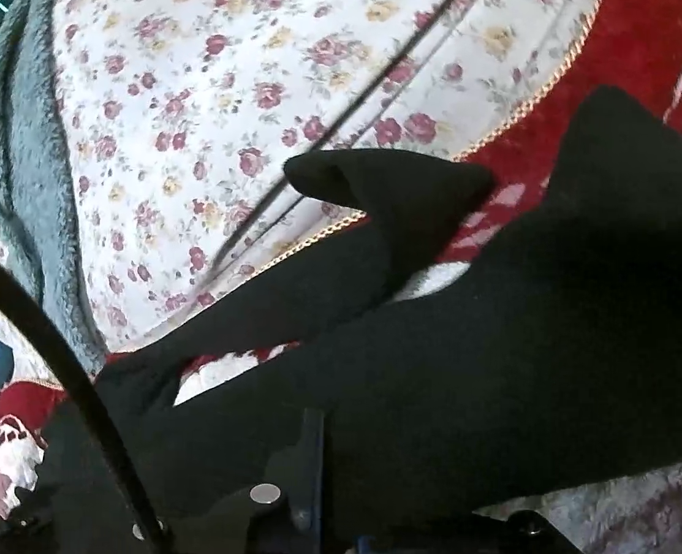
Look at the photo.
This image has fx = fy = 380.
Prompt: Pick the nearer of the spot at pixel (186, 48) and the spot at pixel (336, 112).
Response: The spot at pixel (336, 112)

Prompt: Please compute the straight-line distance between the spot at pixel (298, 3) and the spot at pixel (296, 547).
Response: 38.1 cm

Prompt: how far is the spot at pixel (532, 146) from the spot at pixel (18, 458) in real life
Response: 86.6 cm

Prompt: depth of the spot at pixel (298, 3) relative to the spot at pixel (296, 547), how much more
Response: 22.2 cm

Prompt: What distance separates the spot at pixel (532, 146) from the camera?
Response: 22.5 cm

